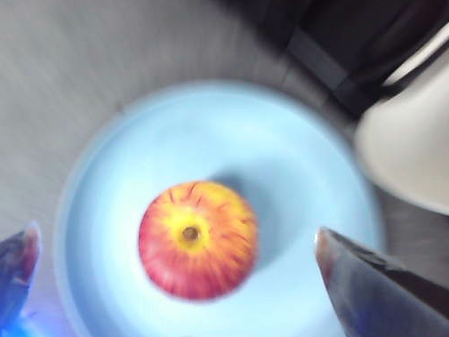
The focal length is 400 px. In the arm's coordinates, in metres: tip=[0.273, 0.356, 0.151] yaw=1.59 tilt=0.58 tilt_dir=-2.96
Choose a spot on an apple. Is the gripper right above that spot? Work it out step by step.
Apple: pixel (197, 237)
Going straight down, the gripper lands at: (193, 238)
Error right in the image ≈ 0.002 m
Error up in the image ≈ 0.001 m
Image right, in the arm's axes = (cos(yaw), sin(yaw)) = (cos(1.59), sin(1.59)) = (-0.019, 1.000)
Image up, in the arm's axes = (-sin(yaw), cos(yaw)) = (-1.000, -0.019)
Move = error right × image right + error up × image up = 0.002 × (-0.019, 1.000) + 0.001 × (-1.000, -0.019) = (-0.001, 0.002) m
Goal = tip + move = (0.273, 0.356) + (-0.001, 0.002) = (0.272, 0.358) m
Distance to move = √((-0.001)² + 0.002²) = 0.002 m
Lined up (within 0.02 m)? 0.002 < 0.02, so yes
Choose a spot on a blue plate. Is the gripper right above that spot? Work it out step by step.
Blue plate: pixel (241, 135)
Going straight down, the gripper lands at: (193, 238)
Error right in the image ≈ 0.029 m
Error up in the image ≈ 0.069 m
Image right, in the arm's axes = (cos(yaw), sin(yaw)) = (cos(1.59), sin(1.59)) = (-0.019, 1.000)
Image up, in the arm's axes = (-sin(yaw), cos(yaw)) = (-1.000, -0.019)
Move = error right × image right + error up × image up = 0.029 × (-0.019, 1.000) + 0.069 × (-1.000, -0.019) = (-0.070, 0.028) m
Goal = tip + move = (0.273, 0.356) + (-0.070, 0.028) = (0.203, 0.384) m
Distance to move = √((-0.070)² + 0.028²) = 0.075 m
Lined up (within 0.02 m)? 0.075 ≥ 0.02, so no
